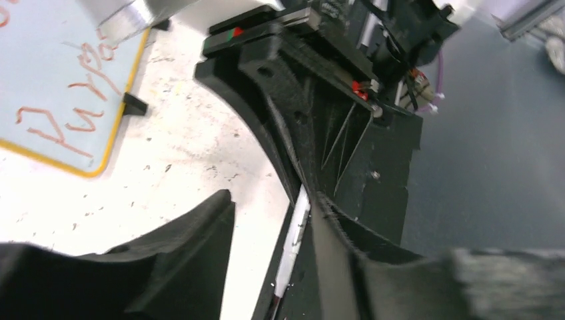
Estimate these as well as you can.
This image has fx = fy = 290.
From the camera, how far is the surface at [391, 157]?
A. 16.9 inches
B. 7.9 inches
A
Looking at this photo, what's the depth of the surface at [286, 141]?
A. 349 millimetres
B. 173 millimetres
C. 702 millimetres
B
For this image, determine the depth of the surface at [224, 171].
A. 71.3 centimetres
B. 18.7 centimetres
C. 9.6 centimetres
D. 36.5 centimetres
D
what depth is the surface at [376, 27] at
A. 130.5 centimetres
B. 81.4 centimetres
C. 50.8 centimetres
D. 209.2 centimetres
C
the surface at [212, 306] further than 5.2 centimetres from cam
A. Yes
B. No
A
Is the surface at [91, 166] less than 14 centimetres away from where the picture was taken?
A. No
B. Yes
A
